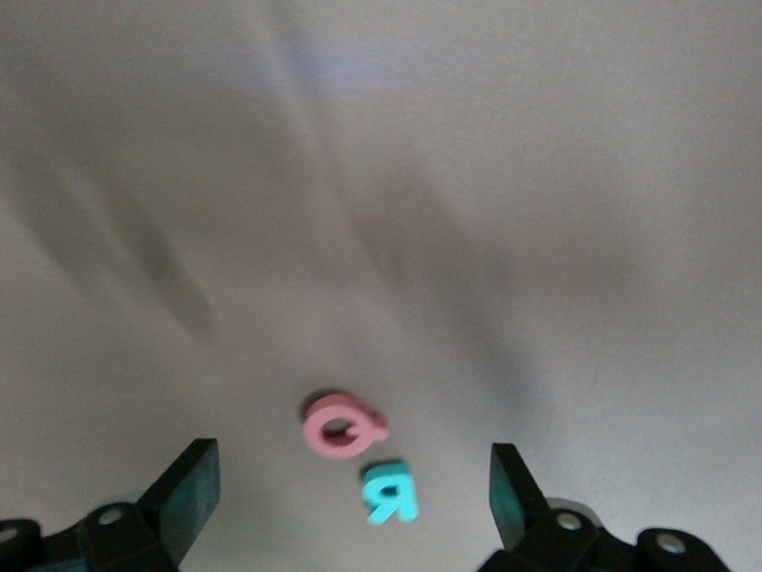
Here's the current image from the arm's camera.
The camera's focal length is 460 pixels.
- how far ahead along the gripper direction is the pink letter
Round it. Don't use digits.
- five centimetres
